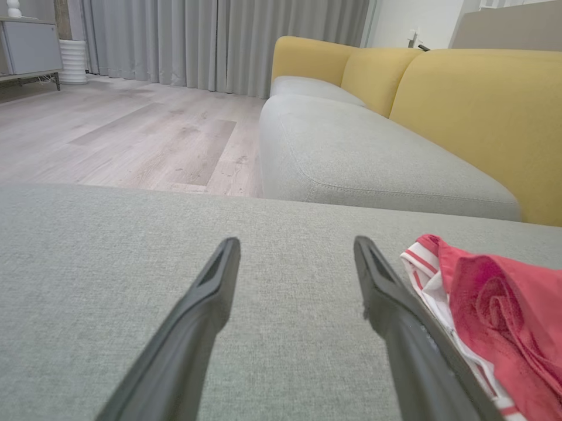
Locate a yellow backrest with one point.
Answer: (535,117)
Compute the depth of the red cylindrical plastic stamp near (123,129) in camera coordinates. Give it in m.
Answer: I don't see the red cylindrical plastic stamp anywhere in the frame.
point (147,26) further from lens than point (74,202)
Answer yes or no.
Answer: Yes.
